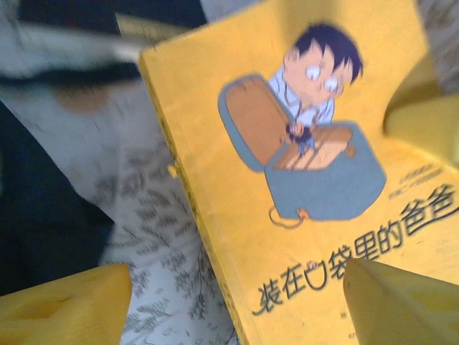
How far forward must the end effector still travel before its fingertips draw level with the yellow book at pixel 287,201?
6.4 centimeters
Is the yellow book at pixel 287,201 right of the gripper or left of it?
right
